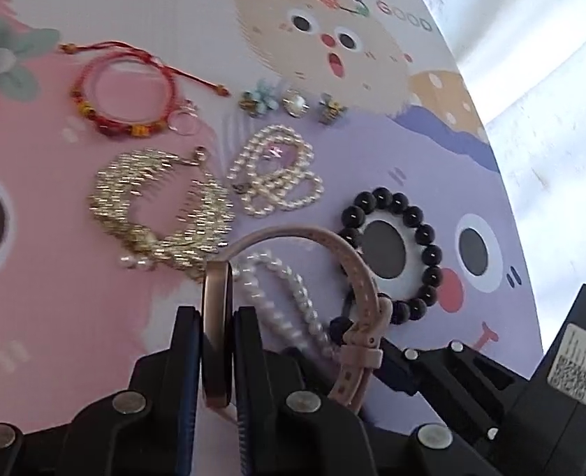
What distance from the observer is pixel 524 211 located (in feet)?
1.255

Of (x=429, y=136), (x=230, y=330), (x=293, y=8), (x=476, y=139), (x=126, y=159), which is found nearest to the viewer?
(x=230, y=330)

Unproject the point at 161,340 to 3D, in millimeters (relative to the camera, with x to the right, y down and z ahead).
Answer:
(-62, 51, 198)

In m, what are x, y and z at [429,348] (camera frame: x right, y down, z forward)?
(0.096, 0.077, 0.280)

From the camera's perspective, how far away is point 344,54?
1.114ft

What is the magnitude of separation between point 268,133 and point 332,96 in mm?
75

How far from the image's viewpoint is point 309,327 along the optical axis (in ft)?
0.784

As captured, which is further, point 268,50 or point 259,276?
point 268,50

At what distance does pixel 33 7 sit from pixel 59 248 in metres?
0.171

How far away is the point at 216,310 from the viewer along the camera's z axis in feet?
0.365

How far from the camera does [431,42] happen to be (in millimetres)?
428

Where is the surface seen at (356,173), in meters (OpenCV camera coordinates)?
(0.045, -0.044, 0.296)

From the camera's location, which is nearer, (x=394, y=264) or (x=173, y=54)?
(x=173, y=54)

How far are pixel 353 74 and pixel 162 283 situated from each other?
0.234 metres

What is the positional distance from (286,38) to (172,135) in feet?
0.460

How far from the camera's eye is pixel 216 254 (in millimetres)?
225

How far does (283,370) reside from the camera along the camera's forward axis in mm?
96

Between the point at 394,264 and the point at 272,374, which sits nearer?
the point at 272,374

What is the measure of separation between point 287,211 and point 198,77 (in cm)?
10.4

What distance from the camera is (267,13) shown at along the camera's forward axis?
0.312 metres

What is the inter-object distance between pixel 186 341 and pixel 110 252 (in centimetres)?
12.1

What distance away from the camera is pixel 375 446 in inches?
2.88

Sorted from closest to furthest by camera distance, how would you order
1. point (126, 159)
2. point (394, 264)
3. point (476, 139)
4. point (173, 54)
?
point (126, 159) → point (173, 54) → point (394, 264) → point (476, 139)
